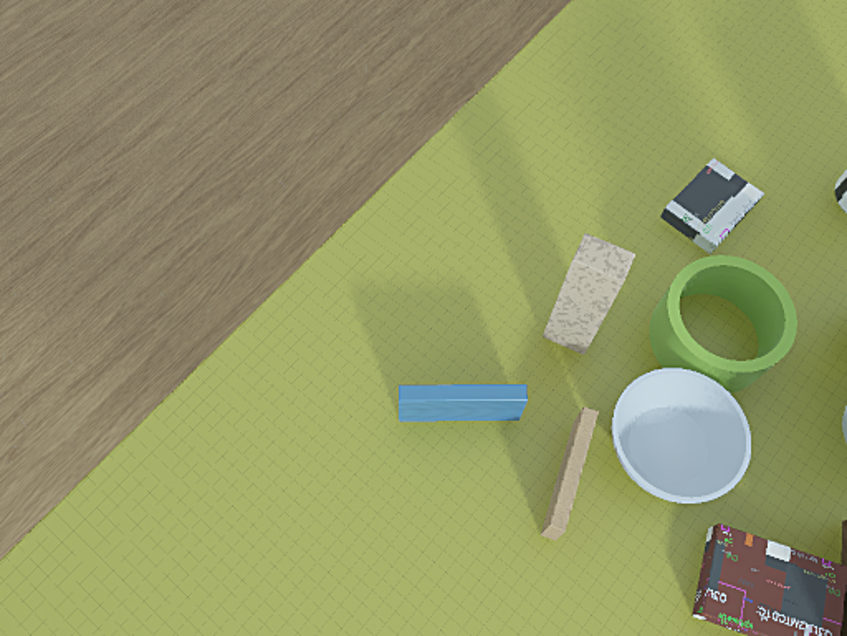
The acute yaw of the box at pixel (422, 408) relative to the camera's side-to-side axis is 1 degree.
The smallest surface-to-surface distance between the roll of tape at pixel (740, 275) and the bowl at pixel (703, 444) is 5 mm.
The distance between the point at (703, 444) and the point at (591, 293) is 148 mm.
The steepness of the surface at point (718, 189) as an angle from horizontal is 0 degrees.
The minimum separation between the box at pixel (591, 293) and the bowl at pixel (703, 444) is 42 mm.
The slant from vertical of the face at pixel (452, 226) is 90 degrees.
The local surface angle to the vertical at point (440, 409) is 0 degrees.
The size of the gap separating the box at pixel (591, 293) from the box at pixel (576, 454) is 54 mm.
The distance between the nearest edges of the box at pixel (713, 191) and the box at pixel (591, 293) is 119 mm.
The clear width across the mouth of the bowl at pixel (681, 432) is 88 mm.
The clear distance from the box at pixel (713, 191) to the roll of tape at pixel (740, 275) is 28 mm.
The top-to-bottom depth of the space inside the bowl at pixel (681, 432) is 31 mm.
